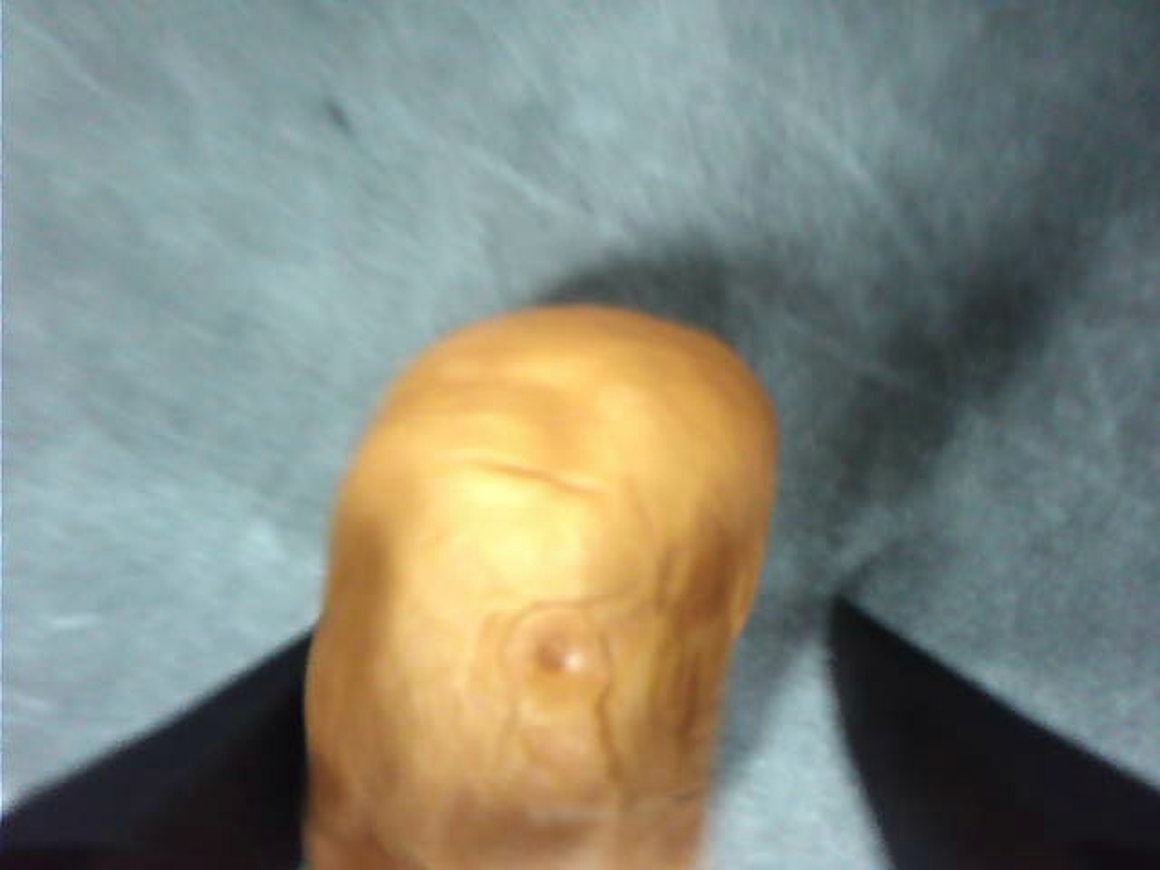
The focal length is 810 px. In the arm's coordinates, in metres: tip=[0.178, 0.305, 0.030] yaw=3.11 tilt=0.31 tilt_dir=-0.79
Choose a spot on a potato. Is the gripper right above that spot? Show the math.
Potato: at (546, 600)
Going straight down, the gripper lands at: (601, 628)
Error right in the image ~ 0.004 m
Error up in the image ~ 0.021 m
Image right, in the arm's axes = (cos(yaw), sin(yaw)) = (cos(3.11), sin(3.11)) = (-1.000, 0.032)
Image up, in the arm's axes = (-sin(yaw), cos(yaw)) = (-0.032, -1.000)
Move = error right * image right + error up * image up = 0.004 * (-1.000, 0.032) + 0.021 * (-0.032, -1.000) = (-0.005, -0.021) m
Goal = tip + move = (0.178, 0.305) + (-0.005, -0.021) = (0.173, 0.284) m
Distance to move = sqrt((-0.005)**2 + (-0.021)**2) = 0.022 m
Lined up (within 0.02 m)? 0.022 >= 0.02, so no
